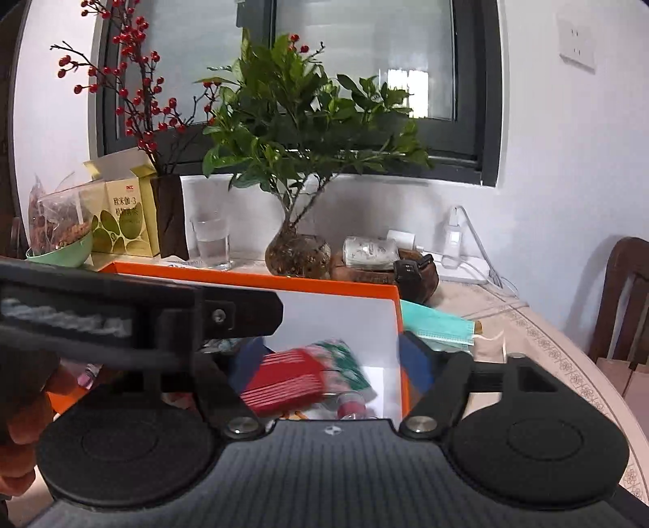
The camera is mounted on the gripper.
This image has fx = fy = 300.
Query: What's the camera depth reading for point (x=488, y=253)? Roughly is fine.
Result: 498 mm
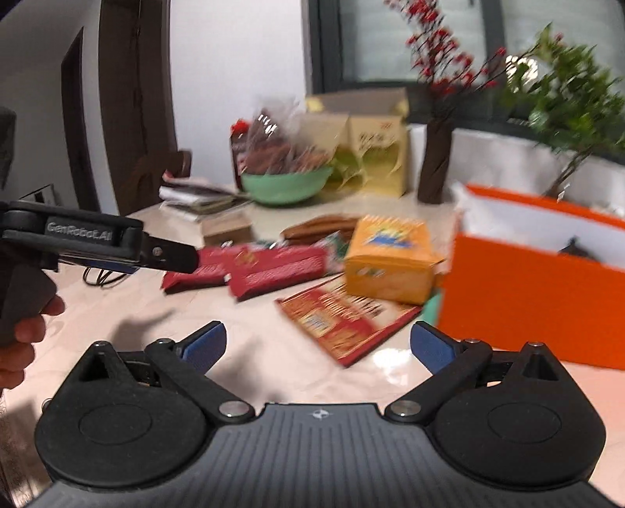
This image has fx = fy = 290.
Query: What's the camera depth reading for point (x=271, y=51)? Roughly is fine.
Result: 638 mm
